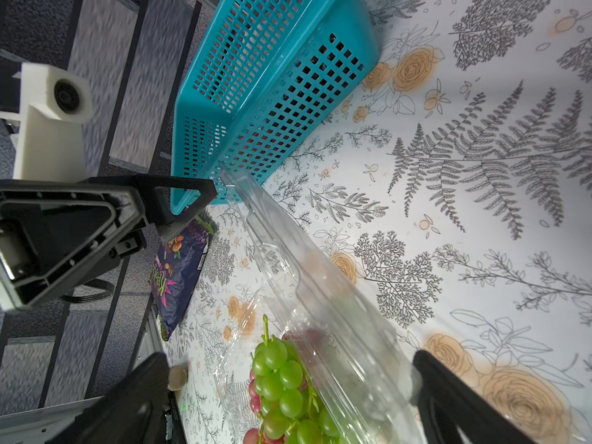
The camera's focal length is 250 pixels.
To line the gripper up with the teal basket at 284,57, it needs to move 0.003 m to the left.
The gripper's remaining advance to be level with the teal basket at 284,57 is 0.186 m.
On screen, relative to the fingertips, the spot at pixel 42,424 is lower.
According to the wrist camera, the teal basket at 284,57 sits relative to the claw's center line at 0.111 m up.
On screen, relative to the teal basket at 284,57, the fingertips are lower.
